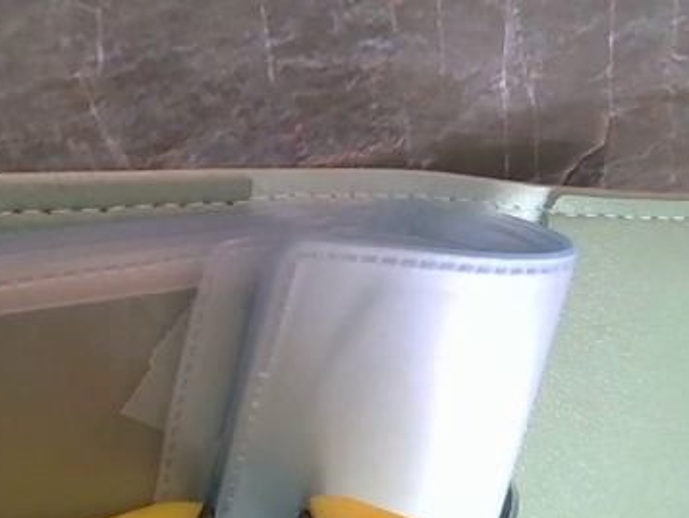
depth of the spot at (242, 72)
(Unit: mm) Approximately 84 mm.
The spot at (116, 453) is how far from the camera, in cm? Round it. Approximately 8 cm.
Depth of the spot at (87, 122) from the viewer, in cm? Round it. Approximately 8 cm.
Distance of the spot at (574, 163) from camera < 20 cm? Yes.
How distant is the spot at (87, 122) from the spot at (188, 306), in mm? Approximately 22 mm.
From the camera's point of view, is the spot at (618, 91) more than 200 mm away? No.
